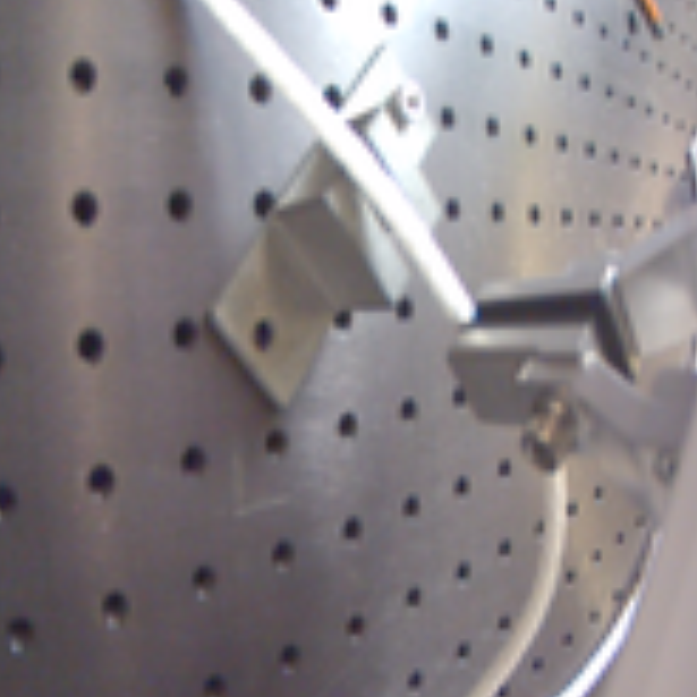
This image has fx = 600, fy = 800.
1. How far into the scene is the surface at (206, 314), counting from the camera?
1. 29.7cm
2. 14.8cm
2.
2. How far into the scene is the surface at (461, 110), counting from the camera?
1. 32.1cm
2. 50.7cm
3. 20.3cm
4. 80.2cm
3.
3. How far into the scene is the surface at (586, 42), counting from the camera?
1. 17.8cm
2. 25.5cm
2.
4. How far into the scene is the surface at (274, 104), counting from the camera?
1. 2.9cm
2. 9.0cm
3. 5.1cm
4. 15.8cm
4.
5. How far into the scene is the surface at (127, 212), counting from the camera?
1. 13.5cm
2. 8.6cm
1.
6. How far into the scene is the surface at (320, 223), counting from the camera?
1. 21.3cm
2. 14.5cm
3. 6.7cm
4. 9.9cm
2.
